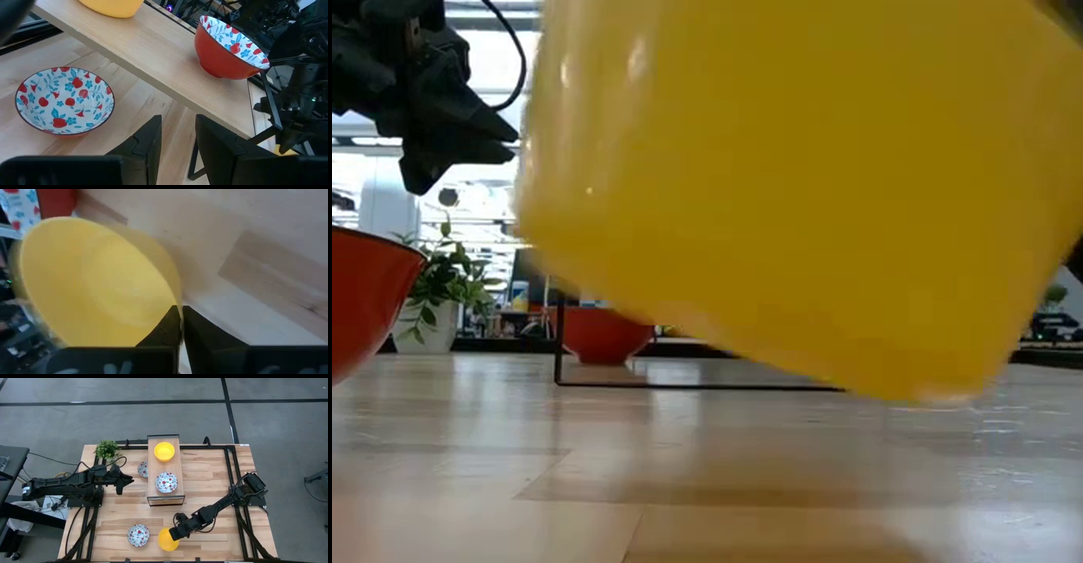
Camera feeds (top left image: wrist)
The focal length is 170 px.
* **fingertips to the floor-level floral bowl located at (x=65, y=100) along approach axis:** 6.1 in
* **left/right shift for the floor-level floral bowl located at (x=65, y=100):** 6.9 in left
